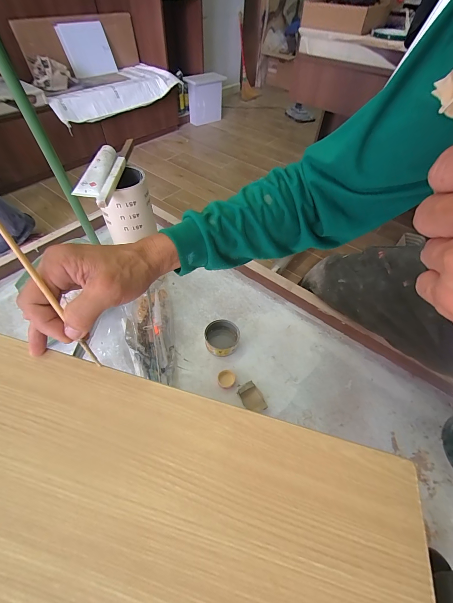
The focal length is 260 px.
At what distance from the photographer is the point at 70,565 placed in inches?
6.60

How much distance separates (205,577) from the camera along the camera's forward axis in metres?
0.17

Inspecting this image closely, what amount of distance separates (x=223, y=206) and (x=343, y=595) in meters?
0.32

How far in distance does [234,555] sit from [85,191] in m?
0.59

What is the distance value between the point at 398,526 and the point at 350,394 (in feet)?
1.48

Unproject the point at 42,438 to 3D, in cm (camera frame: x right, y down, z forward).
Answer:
(-14.7, 10.9, 21.1)

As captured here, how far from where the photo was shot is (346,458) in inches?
8.34

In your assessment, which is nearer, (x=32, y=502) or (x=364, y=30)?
(x=32, y=502)

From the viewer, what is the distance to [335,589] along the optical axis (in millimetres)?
166

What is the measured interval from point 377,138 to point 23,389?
0.38 m

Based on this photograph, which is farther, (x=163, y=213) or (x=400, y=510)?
(x=163, y=213)

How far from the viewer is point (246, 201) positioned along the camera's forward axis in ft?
0.96

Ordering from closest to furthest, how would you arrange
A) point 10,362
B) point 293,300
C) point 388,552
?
1. point 388,552
2. point 10,362
3. point 293,300

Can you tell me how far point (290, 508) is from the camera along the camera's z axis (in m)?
0.19

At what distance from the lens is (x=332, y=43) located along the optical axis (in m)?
1.02

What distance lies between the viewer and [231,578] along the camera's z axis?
0.17 metres

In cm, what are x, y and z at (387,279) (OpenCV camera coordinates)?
(32.4, -4.4, 53.0)

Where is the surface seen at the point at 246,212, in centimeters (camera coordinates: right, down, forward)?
(2.1, -9.6, 28.4)

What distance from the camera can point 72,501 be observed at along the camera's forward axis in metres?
0.19

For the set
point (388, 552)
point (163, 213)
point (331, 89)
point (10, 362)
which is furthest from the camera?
point (331, 89)

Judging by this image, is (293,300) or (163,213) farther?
(163,213)

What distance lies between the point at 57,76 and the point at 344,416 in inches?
93.89

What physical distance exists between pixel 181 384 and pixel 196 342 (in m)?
0.11
